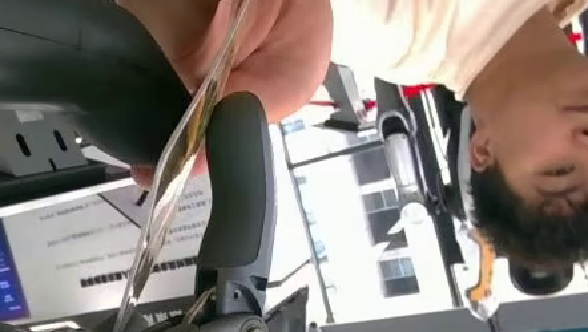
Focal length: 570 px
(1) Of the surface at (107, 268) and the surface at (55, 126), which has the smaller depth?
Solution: the surface at (55, 126)
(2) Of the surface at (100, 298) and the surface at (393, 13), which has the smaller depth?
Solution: the surface at (393, 13)
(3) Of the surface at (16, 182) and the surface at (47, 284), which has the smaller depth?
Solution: the surface at (16, 182)
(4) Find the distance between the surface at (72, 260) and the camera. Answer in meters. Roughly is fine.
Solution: 6.0 m
